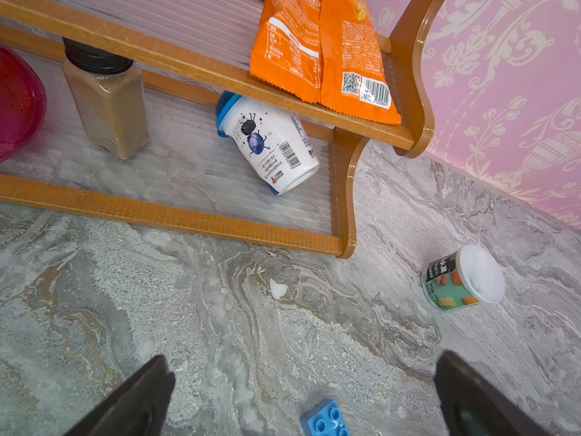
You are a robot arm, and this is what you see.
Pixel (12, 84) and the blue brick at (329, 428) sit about 15.0 in from each other.
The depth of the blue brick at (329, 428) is 9.4 in.
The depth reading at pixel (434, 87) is 17.2 in.
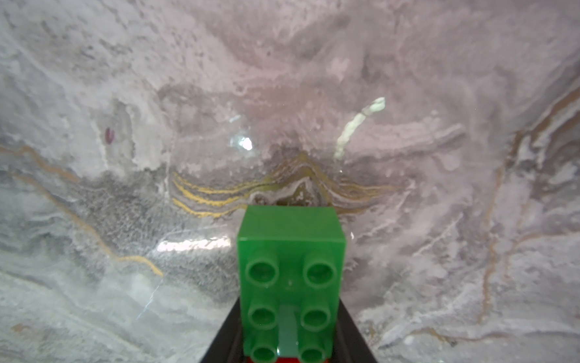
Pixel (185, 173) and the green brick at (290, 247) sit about 1.8 in from each other.
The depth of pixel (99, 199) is 3.2 in.
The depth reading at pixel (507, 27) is 2.6 in.
